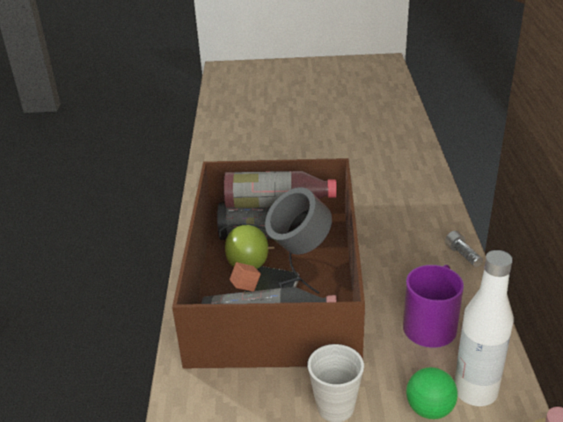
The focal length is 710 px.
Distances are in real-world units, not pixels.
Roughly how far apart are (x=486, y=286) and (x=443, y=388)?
0.483ft

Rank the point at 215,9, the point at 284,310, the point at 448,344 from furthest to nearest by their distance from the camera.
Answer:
the point at 215,9, the point at 448,344, the point at 284,310

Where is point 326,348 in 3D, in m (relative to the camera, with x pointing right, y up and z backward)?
(0.060, -0.182, -0.935)

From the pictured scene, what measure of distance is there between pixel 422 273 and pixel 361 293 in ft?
0.455

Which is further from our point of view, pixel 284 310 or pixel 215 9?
pixel 215 9

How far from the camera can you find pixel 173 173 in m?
2.913

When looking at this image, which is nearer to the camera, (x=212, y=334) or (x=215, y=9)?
(x=212, y=334)

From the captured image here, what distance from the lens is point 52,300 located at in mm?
2302

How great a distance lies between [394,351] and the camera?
1.034 metres

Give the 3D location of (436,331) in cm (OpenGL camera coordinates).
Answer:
(22.4, -17.5, -101.8)

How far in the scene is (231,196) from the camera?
1.189m

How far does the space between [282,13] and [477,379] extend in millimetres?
1225

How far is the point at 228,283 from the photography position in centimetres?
116.8

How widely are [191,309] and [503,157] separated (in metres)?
1.439

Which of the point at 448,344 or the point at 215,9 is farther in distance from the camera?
the point at 215,9

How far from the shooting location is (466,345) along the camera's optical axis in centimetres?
90.4

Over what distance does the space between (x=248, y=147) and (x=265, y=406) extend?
2.325 feet

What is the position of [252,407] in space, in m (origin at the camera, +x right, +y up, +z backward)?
(-0.039, -0.267, -0.961)

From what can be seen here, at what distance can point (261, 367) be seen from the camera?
101.8cm

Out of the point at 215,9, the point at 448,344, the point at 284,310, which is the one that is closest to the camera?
the point at 284,310

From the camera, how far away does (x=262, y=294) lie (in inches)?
40.16

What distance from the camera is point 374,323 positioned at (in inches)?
42.60

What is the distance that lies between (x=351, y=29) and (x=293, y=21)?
0.517 ft
